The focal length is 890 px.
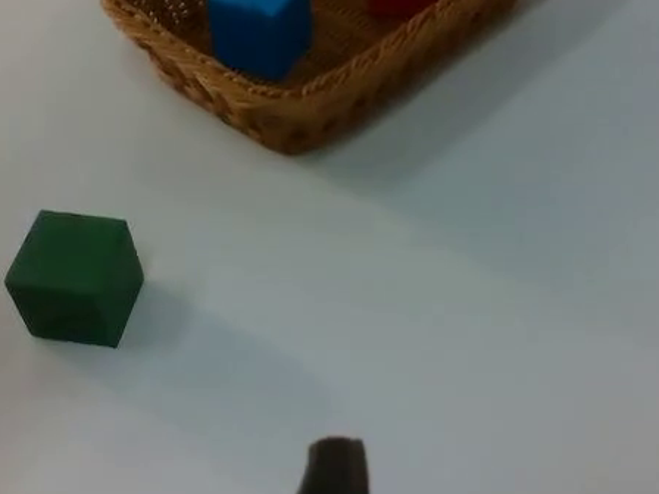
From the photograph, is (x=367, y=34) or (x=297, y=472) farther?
(x=367, y=34)

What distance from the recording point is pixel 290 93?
1.638 ft

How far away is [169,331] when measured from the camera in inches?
18.78

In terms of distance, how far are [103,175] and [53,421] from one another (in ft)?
0.574

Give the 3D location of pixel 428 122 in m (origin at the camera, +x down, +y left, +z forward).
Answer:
(-0.080, -0.064, 0.579)

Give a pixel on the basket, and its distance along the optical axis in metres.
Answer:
(290, 121), 0.524 metres

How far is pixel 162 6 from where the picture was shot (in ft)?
2.011

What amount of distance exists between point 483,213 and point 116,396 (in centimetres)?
23.1

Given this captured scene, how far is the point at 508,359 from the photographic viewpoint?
0.458 m

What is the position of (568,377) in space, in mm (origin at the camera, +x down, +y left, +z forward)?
(65, -119, 450)

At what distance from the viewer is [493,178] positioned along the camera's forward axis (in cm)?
54.4

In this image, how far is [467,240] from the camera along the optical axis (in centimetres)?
51.2

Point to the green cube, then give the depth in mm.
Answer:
(74, 277), 444 mm

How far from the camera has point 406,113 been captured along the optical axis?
23.04 inches

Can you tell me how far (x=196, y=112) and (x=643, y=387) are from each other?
32.5 centimetres

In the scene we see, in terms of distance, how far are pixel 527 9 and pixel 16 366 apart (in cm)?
42.8

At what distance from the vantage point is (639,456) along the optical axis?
1.381ft

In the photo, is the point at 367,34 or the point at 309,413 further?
the point at 367,34

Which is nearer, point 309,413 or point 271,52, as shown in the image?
point 309,413
